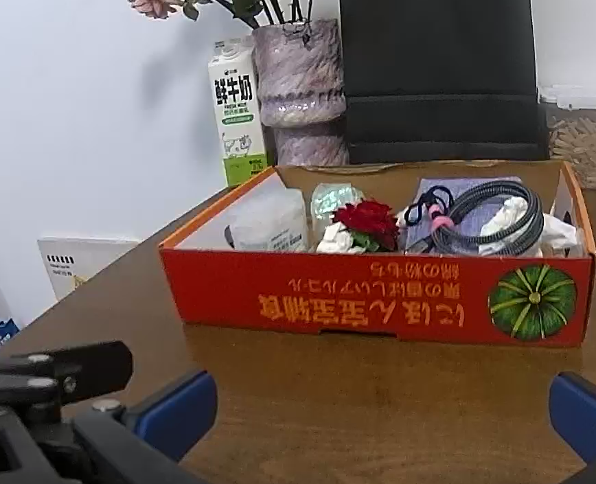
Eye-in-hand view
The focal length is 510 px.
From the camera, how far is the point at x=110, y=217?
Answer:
Roughly 114.9 cm
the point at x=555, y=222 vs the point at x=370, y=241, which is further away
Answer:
The point at x=370, y=241
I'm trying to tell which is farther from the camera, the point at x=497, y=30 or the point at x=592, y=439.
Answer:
The point at x=497, y=30
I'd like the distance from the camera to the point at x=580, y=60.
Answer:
Roughly 60.5 cm
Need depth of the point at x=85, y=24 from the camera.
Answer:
Roughly 96.3 cm
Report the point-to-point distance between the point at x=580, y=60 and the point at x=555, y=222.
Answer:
Roughly 40.6 cm
